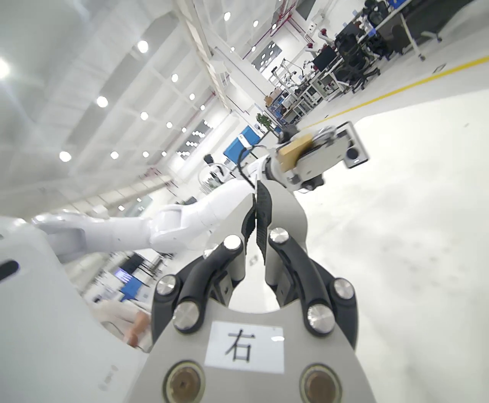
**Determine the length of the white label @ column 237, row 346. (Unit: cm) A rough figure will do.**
3cm.

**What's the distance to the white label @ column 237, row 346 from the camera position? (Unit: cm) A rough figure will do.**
6cm.

